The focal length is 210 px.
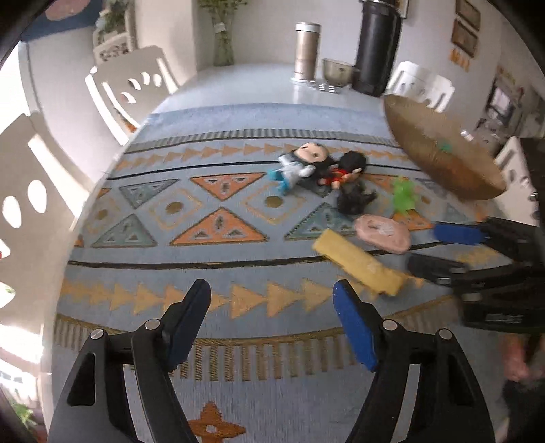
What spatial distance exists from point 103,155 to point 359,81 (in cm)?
109.0

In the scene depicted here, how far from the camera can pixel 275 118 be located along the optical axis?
1.020 ft

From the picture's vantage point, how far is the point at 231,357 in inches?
4.56

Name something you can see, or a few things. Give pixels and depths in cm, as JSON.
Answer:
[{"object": "patterned tabletop", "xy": [238, 279], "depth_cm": 15.0}]

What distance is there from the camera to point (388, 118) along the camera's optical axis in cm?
23.7

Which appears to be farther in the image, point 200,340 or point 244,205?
point 244,205

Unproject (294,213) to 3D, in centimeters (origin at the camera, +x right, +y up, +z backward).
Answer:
(2.2, 1.3, -19.0)

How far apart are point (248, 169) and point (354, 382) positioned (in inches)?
8.76

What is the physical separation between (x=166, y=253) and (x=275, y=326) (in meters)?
0.105

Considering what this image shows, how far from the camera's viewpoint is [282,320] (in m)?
0.133

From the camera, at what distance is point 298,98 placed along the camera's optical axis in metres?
0.385

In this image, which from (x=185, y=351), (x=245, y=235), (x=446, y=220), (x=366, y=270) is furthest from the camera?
(x=446, y=220)

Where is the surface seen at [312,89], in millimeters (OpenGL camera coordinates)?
(110, 352, -444)

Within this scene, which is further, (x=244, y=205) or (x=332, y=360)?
(x=244, y=205)

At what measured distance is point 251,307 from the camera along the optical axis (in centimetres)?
13.8

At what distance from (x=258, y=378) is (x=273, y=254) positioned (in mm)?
94

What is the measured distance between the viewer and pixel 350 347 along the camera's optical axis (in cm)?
12.1

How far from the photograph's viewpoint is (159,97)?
53.1 cm
